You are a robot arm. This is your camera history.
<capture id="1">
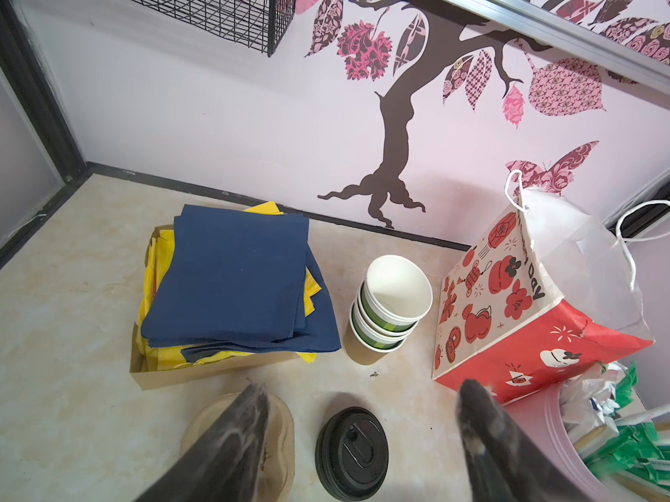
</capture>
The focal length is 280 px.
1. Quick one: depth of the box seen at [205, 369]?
about 370 millimetres
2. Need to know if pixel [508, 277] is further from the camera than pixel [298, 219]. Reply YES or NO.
NO
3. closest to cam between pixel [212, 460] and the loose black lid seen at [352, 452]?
pixel [212, 460]
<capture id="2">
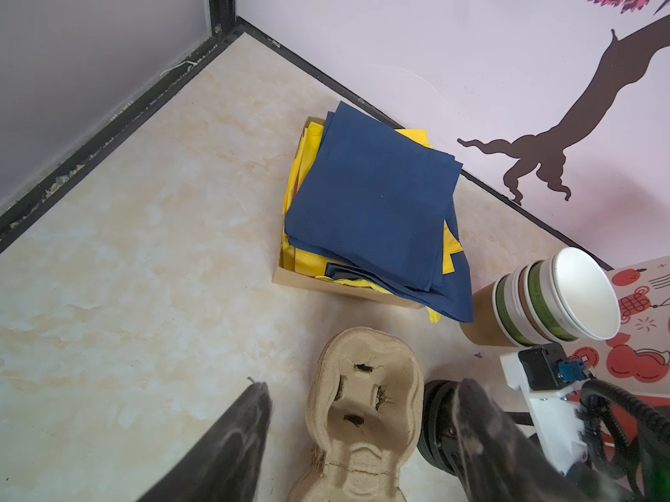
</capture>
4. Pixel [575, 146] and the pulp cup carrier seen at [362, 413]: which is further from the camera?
pixel [575, 146]
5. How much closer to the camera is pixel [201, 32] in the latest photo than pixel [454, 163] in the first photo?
87 millimetres
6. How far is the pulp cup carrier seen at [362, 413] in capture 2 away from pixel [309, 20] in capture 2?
about 539 millimetres
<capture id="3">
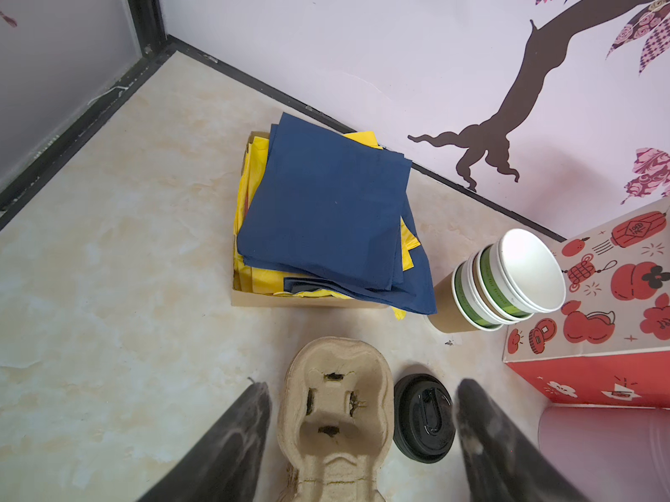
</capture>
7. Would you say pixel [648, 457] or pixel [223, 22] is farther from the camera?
pixel [223, 22]
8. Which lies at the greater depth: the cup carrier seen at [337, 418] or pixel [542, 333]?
pixel [542, 333]
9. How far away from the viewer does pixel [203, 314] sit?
about 332 millimetres
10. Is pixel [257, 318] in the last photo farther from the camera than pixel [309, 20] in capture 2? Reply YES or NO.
NO
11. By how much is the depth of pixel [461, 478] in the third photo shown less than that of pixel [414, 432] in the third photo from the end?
63 millimetres
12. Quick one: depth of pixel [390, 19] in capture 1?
about 395 millimetres
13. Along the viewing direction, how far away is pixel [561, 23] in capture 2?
about 332 millimetres
